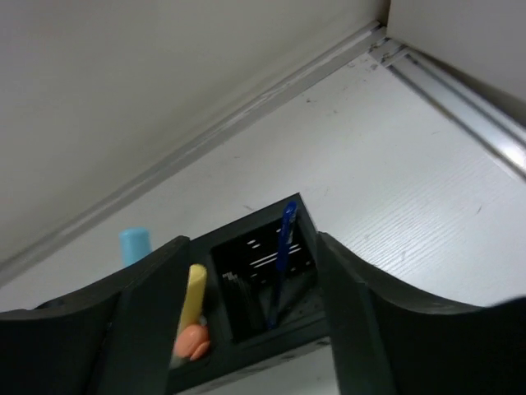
Measured at the fingertips, my distance to the black two-compartment organizer located at (238, 253) is 14cm.
Seen from the wrist camera, the yellow marker is offset from the fingertips by 5cm to the left.
Along the gripper's pointing direction, the blue pen located at (289, 213) lies ahead of the fingertips by 7cm.
